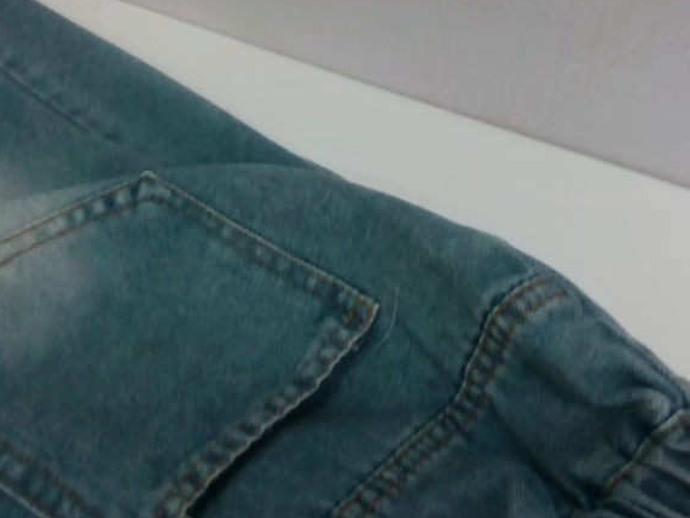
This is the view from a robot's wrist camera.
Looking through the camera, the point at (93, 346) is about 276 mm away.
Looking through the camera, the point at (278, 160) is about 334 mm away.
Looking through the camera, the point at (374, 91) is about 379 mm away.
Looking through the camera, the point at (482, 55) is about 334 mm away.
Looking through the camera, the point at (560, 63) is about 321 mm away.
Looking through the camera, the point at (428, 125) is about 362 mm away.
